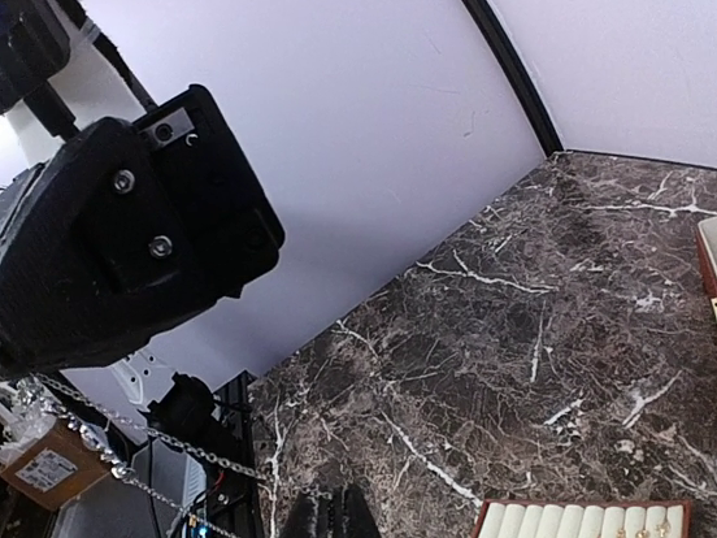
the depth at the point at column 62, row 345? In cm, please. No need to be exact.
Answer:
7 centimetres
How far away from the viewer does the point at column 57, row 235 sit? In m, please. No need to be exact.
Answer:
0.08 metres
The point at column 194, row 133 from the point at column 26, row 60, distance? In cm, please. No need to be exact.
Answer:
6 centimetres
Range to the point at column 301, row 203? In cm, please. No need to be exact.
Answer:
71 centimetres
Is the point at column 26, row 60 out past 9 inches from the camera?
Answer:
no
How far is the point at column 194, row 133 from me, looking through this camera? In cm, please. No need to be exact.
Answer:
14 centimetres
